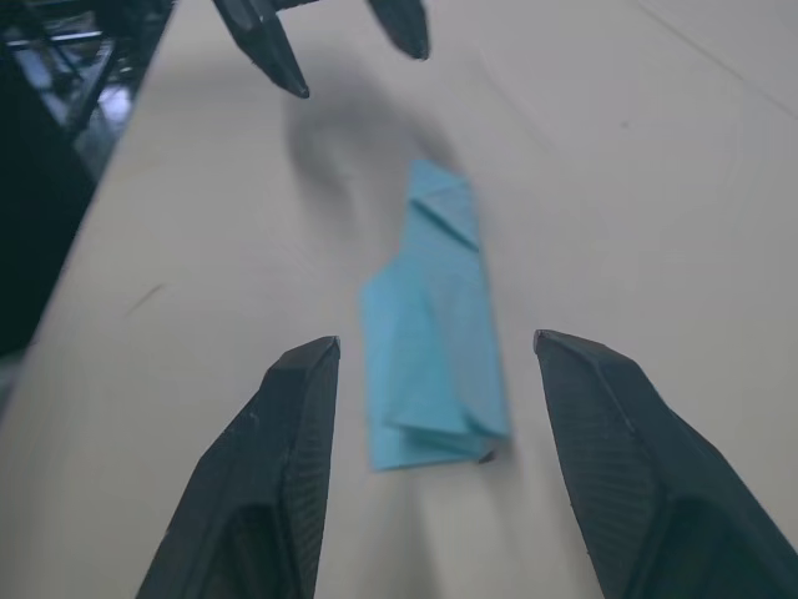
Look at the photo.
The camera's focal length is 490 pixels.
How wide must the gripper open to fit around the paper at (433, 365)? Approximately 4.7 cm
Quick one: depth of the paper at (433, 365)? Approximately 16.2 cm
